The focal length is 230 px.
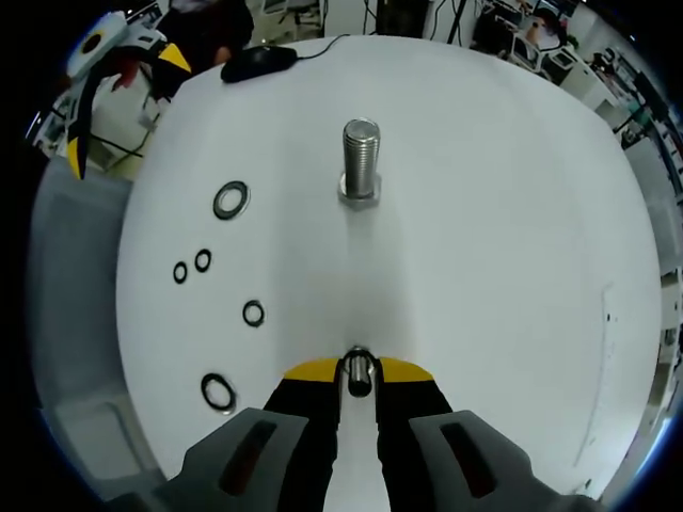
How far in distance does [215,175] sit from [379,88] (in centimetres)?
18.7

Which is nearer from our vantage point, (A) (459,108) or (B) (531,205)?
(B) (531,205)

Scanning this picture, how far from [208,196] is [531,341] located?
0.985ft

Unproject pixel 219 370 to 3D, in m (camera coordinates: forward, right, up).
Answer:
(0.134, -0.097, -0.083)

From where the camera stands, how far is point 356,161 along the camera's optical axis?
0.367 ft

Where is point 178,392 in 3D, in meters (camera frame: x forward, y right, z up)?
(0.129, -0.148, -0.115)

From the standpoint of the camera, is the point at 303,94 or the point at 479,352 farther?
the point at 303,94

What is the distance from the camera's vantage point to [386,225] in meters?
0.154

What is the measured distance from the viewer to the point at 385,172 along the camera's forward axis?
164 millimetres

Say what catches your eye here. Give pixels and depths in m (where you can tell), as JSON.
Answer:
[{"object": "small bolt", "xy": [360, 373]}, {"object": "large bolt", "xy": [362, 160], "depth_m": 0.110}]

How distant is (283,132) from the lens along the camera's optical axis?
6.92 inches

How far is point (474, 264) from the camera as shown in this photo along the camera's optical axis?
0.147 m

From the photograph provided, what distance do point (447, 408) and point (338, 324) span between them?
0.297 feet

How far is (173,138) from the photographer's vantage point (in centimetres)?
18.7

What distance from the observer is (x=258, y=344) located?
13.9cm

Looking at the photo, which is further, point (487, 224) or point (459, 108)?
point (459, 108)

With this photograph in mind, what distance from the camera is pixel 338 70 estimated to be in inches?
7.77

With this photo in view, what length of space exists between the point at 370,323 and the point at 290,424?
0.307ft
